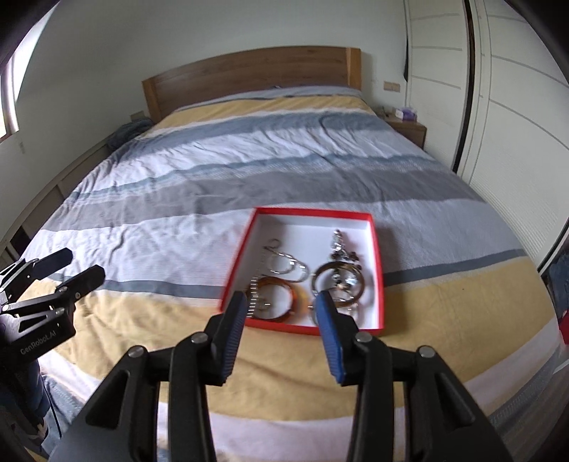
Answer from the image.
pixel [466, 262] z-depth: 29.1 cm.
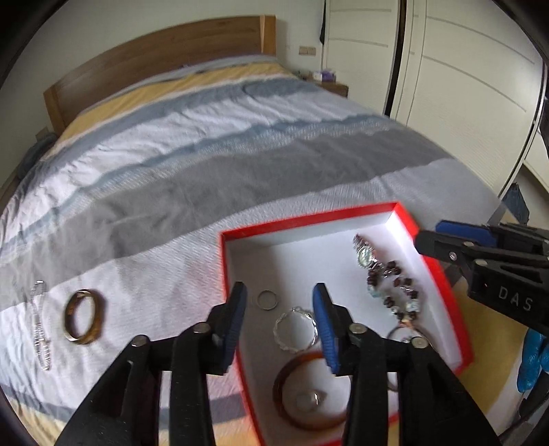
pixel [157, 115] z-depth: 59.0 cm.
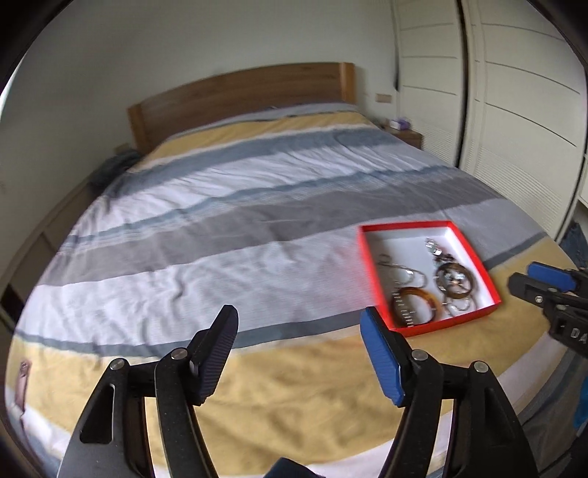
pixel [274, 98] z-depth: 143.5 cm.
